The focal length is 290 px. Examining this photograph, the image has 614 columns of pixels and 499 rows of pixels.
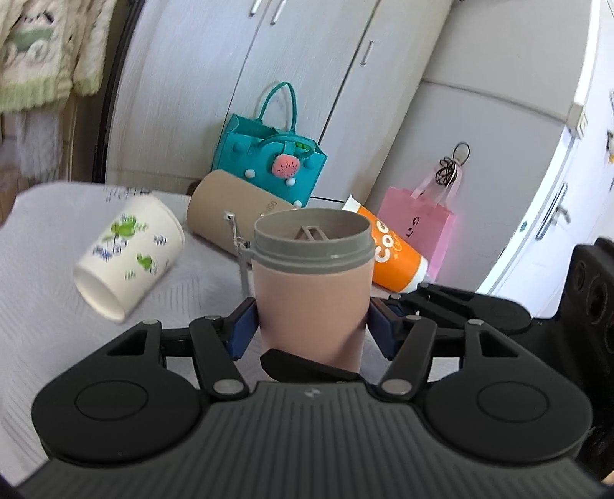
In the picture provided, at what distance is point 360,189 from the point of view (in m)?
1.23

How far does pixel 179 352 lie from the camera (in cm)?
9.0

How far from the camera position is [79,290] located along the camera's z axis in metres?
0.16

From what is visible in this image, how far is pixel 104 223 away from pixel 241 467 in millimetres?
308

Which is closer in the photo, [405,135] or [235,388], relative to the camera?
[235,388]

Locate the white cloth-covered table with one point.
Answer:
[35, 276]

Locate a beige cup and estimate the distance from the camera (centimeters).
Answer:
[239, 219], 26.8 centimeters

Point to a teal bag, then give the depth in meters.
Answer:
(269, 157), 0.741 meters

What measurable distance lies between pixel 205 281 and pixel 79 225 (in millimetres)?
158

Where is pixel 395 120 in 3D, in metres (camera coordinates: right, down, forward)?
(0.353, -0.489, 1.098)

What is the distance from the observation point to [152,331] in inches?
3.26

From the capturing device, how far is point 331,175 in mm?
1116

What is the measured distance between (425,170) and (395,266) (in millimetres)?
829

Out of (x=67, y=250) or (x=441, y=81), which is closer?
(x=67, y=250)

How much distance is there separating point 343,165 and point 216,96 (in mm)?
565

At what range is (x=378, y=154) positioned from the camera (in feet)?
3.82

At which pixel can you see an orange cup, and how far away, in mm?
(395, 257), 342 mm

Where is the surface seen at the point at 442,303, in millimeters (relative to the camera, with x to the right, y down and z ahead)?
(87, 44, 171)

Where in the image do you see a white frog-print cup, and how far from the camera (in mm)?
(129, 261), 165 mm

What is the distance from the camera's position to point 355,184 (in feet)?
3.93

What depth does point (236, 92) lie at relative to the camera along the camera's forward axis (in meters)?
0.77

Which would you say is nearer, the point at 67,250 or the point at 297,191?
the point at 67,250
